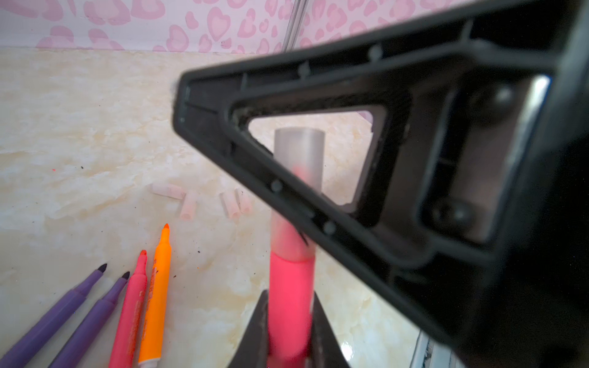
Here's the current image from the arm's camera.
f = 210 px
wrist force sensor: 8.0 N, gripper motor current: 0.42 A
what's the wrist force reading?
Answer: The wrist force sensor reads 8.0 N.
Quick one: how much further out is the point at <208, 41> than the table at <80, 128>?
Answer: roughly 11.8 inches
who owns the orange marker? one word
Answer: Unknown
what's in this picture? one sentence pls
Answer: A black gripper holds a pink-red marker with a translucent cap above a marbled tabletop where uncapped purple, red and orange markers and some loose clear caps lie, with a pink heart-patterned surface behind.
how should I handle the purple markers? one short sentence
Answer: Hold them by the barrel and keep the exposed tips off the table.
